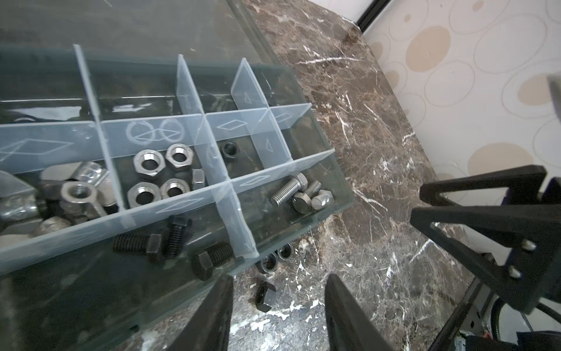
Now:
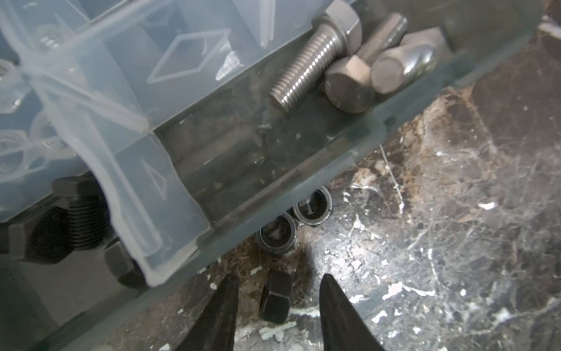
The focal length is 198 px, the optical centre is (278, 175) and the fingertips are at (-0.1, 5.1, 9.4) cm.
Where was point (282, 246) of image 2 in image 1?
[272, 269]
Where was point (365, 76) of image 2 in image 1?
[309, 201]
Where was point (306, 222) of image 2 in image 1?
[282, 259]
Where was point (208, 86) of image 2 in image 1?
[247, 188]
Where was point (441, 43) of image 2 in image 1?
[331, 196]
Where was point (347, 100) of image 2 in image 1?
[300, 208]
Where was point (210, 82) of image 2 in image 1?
[249, 187]
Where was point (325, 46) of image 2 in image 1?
[295, 186]
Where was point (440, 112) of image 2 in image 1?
[331, 220]
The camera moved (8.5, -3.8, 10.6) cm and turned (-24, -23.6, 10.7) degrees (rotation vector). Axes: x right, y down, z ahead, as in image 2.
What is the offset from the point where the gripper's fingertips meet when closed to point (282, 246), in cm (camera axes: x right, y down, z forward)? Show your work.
Same point in image 1: (272, 269)
Lens distortion: small
Without the rotation = (272, 269) rotated by (24, 23.6, -10.7) degrees = (365, 175)
Shift in x = 365 - 282 = 83 px
Pixels from centre = 365 - 278 = 87 px
Depth = (focal length × move right - pixels from centre × move ahead) / shift = (198 × 8.5 - 87 × 10.6) / 83 = (1683 - 922.2) / 83 = 760.8 / 83 = 9.2 cm
Right of the camera ≈ 0.2 cm
Down from the camera ≈ 3.1 cm
Offset = (right, down, depth) - fingertips = (0.2, 3.1, 9.2) - (-0.1, 5.1, 9.4) = (0.3, -2.0, -0.2) cm
Would the fingertips close on that exact spot? no
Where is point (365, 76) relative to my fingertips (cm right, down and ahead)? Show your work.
Same point in image 1: (309, 201)
Lens distortion: small
Without the rotation = (309, 201) rotated by (24, 23.6, -10.7) degrees = (405, 95)
Shift in x = 405 - 365 = 40 px
Pixels from centre = 405 - 278 = 127 px
Depth = (focal length × move right - pixels from centre × move ahead) / shift = (198 × 8.5 - 127 × 10.6) / 40 = (1683 - 1346.2) / 40 = 336.8 / 40 = 8.4 cm
Right of the camera ≈ 3.8 cm
Down from the camera ≈ -4.0 cm
Offset = (right, down, depth) - fingertips = (3.8, -4.0, 8.4) - (-0.1, 5.1, 9.4) = (3.9, -9.1, -1.0) cm
Would the fingertips close on that exact spot? no
